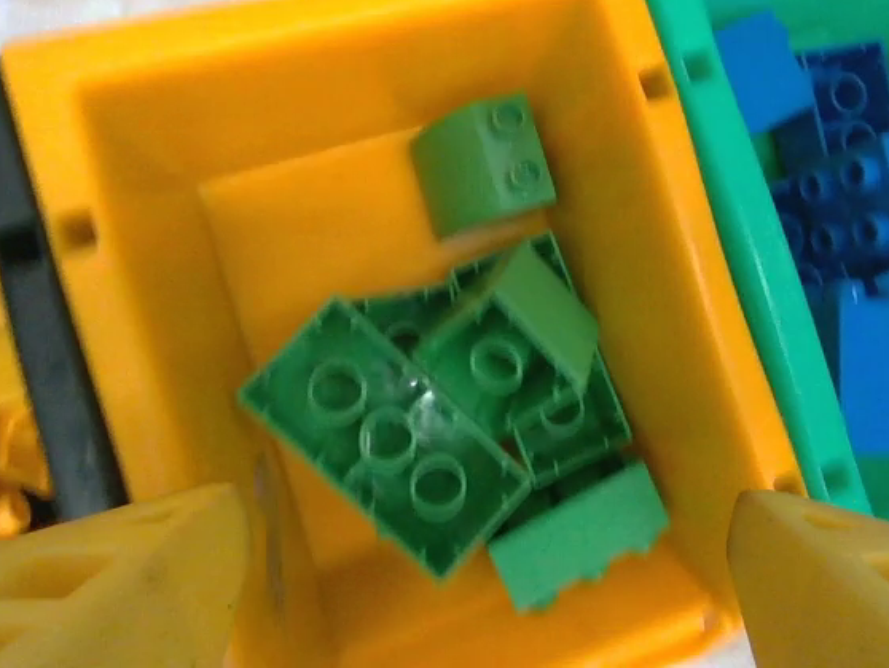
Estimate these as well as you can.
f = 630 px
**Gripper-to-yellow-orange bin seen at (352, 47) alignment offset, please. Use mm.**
left by 27mm / up by 61mm

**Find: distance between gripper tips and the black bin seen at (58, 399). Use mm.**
75mm

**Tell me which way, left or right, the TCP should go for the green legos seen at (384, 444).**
left

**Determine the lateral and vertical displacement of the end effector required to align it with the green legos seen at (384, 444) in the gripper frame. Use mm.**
left by 24mm / down by 23mm

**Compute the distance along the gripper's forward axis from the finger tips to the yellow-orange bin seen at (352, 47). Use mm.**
62mm

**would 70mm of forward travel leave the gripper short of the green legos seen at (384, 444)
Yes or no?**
no

